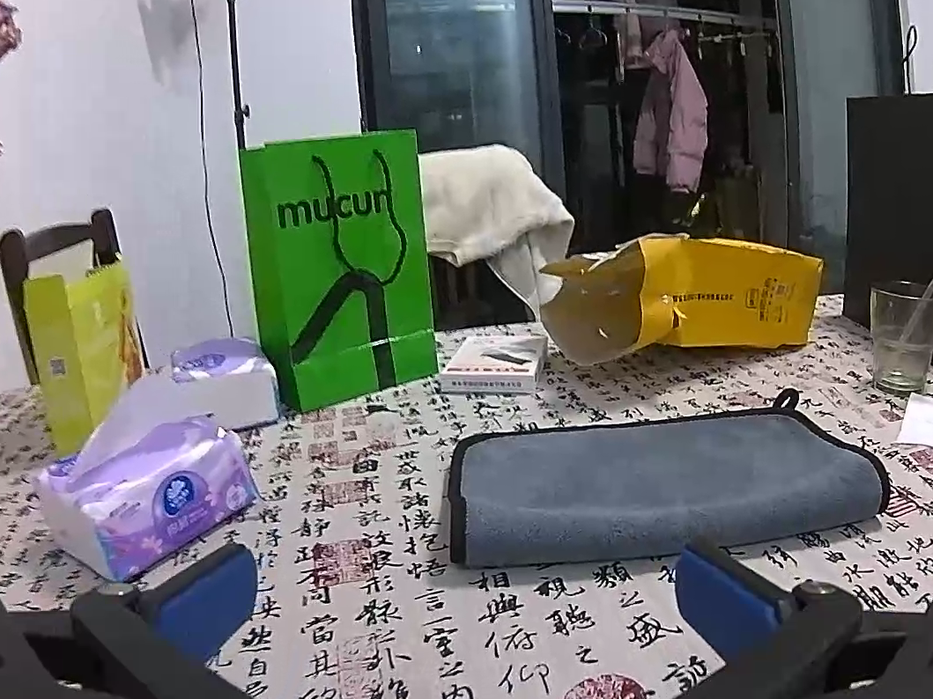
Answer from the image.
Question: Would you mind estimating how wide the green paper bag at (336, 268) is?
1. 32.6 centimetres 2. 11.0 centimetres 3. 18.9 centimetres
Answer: 3

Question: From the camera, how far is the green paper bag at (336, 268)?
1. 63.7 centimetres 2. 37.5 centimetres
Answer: 1

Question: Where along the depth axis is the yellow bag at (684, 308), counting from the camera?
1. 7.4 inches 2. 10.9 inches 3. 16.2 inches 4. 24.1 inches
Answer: 4

